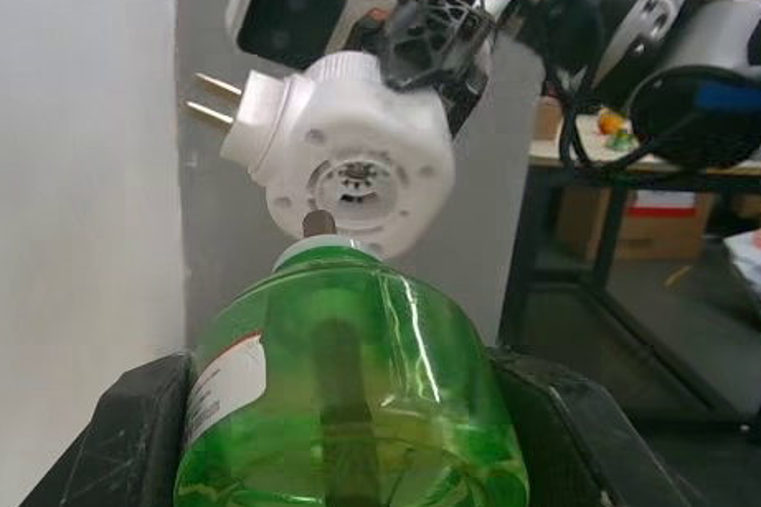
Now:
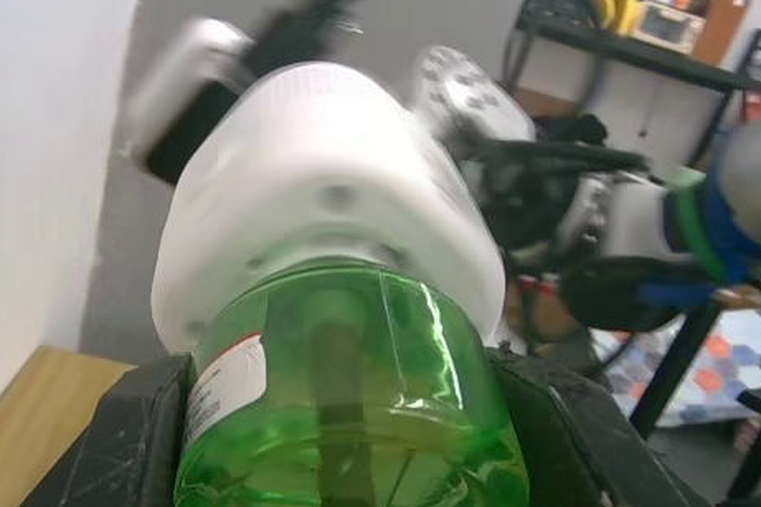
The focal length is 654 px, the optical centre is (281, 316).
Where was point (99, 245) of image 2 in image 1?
[187, 257]
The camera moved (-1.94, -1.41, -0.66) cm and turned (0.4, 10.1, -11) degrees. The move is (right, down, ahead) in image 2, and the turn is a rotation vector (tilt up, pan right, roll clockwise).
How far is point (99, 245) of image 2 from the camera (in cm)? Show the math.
Same point in image 1: (187, 257)
Lens distortion: small
With the camera's turn undone = (187, 257) rotated by (-0.4, -10.1, 11) degrees = (79, 230)
Parallax in x = 79 - 99 = -20 px
Pixels from centre = 79 - 281 = -202 px
Depth = (focal length * move right - pixels from centre * move ahead) / parallax = (654 * (-1.94) - (-202) * (-0.66)) / (-20) = (-1268.76 - 133.32) / (-20) = -1402.08 / (-20) = 70.1 cm
